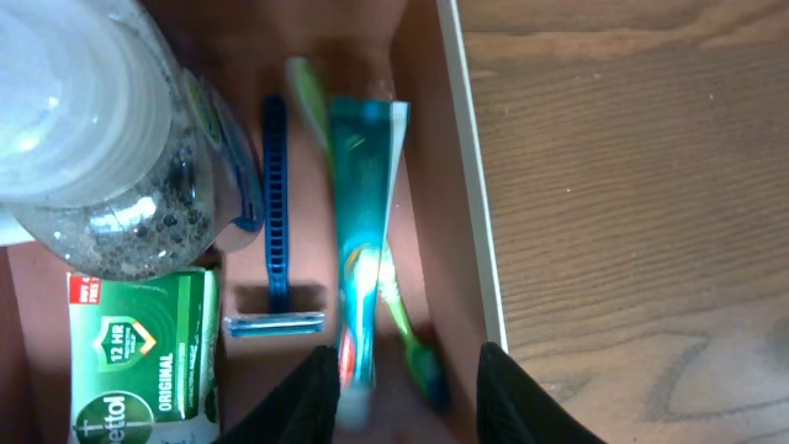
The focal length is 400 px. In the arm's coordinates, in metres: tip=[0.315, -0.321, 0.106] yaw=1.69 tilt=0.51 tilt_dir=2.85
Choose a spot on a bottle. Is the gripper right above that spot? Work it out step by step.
Bottle: pixel (130, 178)
Spot straight below the gripper: (350, 295)
Error right in the image ≈ -0.057 m
Error up in the image ≈ 0.043 m
Image right, in the arm's axes = (cos(yaw), sin(yaw)) = (cos(1.69), sin(1.69)) = (-0.119, 0.993)
Image up, in the arm's axes = (-sin(yaw), cos(yaw)) = (-0.993, -0.119)
Move = error right × image right + error up × image up = -0.057 × (-0.119, 0.993) + 0.043 × (-0.993, -0.119) = (-0.036, -0.062) m
New position = tip + move = (0.315, -0.321) + (-0.036, -0.062) = (0.279, -0.383) m
Distance to move = √((-0.036)² + (-0.062)²) = 0.072 m
Lined up (within 0.02 m)? 0.072 ≥ 0.02, so no
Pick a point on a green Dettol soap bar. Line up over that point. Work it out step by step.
Green Dettol soap bar: pixel (143, 322)
Spot straight below the gripper: (350, 295)
Error right in the image ≈ -0.084 m
Error up in the image ≈ -0.006 m
Image right, in the arm's axes = (cos(yaw), sin(yaw)) = (cos(1.69), sin(1.69)) = (-0.119, 0.993)
Image up, in the arm's axes = (-sin(yaw), cos(yaw)) = (-0.993, -0.119)
Move = error right × image right + error up × image up = -0.084 × (-0.119, 0.993) + (-0.006) × (-0.993, -0.119) = (0.016, -0.083) m
New position = tip + move = (0.315, -0.321) + (0.016, -0.083) = (0.331, -0.404) m
Distance to move = √(0.016² + (-0.083)²) = 0.085 m
Lined up to begin with (within 0.02 m)? 0.085 ≥ 0.02, so no
